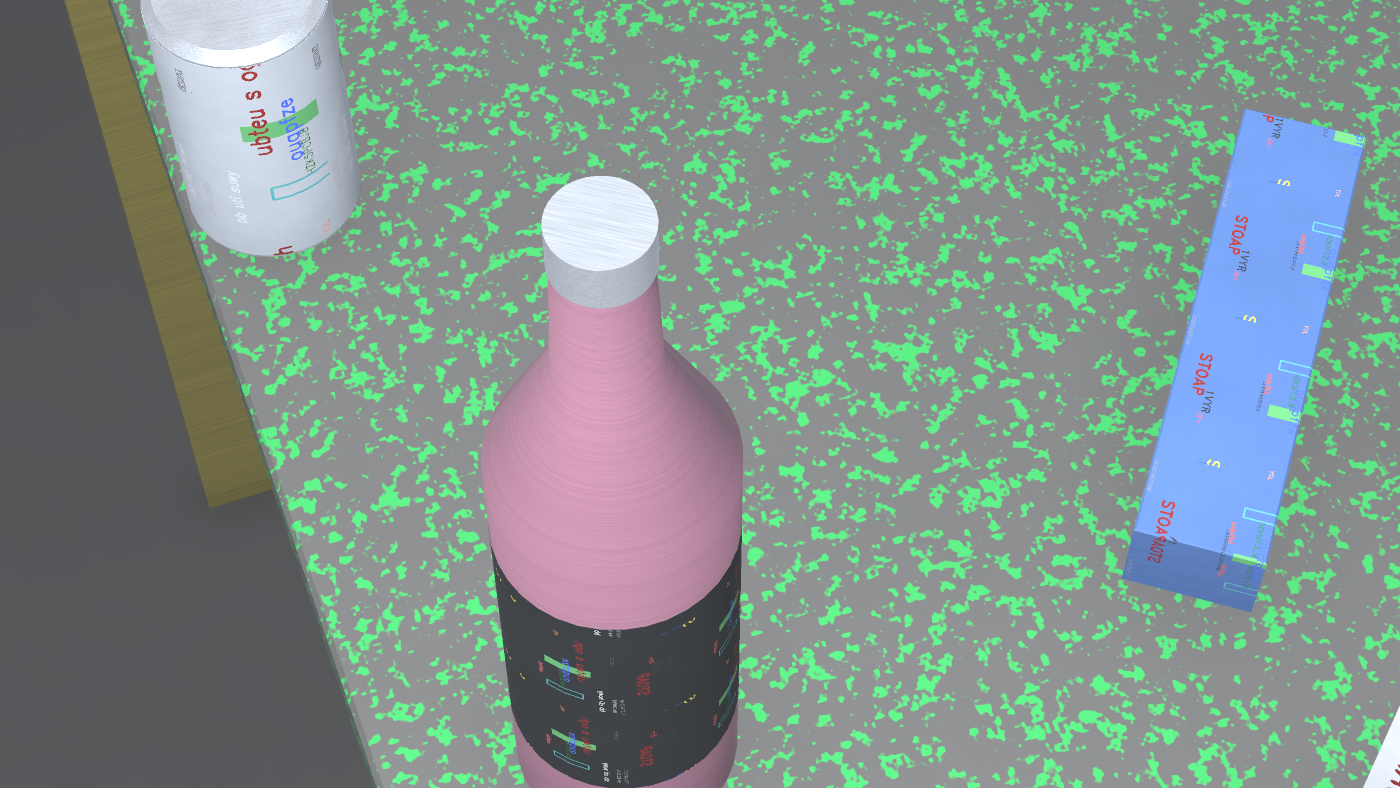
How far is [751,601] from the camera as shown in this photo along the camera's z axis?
1.033 meters

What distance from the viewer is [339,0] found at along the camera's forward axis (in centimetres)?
118.0

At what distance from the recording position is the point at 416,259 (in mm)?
1112

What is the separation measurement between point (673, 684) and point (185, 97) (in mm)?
294

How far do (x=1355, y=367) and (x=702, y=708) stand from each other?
0.310 m

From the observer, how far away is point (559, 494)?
817 mm

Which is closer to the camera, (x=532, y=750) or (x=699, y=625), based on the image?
(x=699, y=625)

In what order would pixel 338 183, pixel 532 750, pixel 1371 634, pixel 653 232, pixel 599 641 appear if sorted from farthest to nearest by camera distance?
pixel 338 183 > pixel 1371 634 > pixel 532 750 > pixel 599 641 > pixel 653 232

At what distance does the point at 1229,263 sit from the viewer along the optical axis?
106.7cm

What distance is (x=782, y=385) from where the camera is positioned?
1082mm

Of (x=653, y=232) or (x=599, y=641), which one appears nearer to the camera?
(x=653, y=232)

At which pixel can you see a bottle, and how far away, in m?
[615,522], 0.819 m

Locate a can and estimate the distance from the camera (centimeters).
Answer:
[257, 118], 103.7 centimeters

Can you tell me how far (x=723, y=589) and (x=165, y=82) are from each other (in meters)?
0.307

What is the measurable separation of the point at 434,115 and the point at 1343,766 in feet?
1.402

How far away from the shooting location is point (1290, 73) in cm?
116.0

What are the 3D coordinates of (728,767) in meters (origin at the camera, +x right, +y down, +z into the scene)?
(0.010, 0.126, 0.991)

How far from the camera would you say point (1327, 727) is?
1007mm

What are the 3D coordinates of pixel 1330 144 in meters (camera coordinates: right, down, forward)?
(0.235, -0.093, 1.096)
